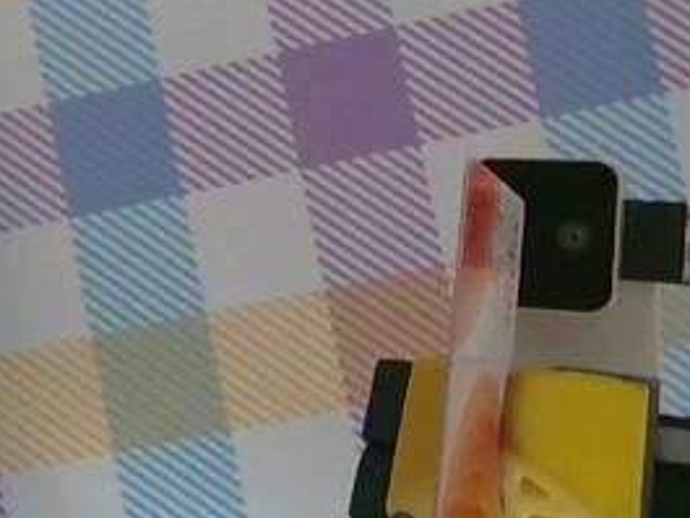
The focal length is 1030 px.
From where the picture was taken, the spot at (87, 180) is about 75.7 cm away.
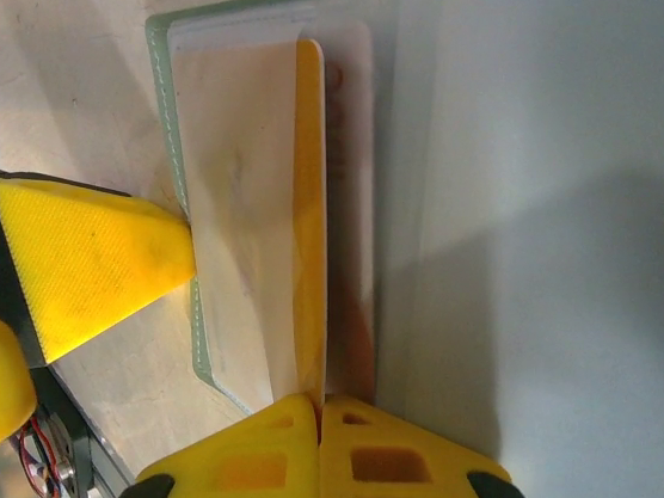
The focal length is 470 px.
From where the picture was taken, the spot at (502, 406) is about 6.7 cm away.
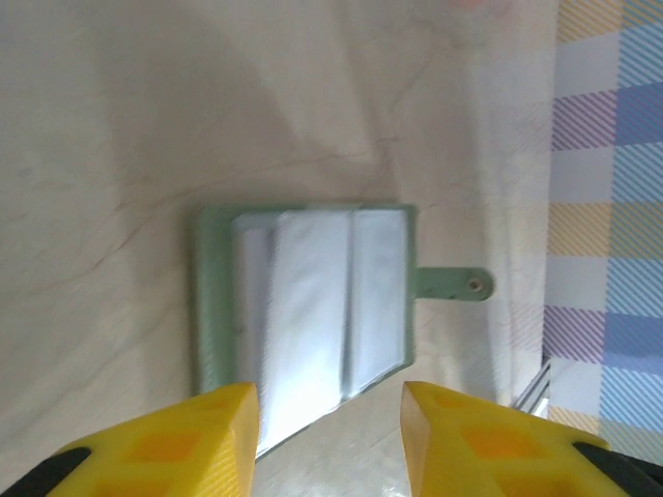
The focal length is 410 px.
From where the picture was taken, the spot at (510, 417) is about 7.1 cm away.
